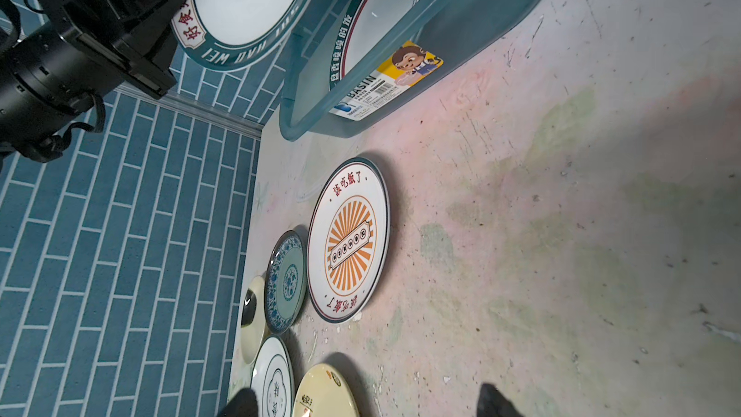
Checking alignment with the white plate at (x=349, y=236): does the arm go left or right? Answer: left
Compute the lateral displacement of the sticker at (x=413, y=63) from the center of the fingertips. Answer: right 4.6 cm
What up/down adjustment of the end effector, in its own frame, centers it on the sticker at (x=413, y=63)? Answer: up 8.1 cm
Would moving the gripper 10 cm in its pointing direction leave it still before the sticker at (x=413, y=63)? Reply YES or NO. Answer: YES
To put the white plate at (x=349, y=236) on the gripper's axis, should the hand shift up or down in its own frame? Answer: down
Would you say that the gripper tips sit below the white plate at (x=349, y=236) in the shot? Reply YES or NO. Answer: YES
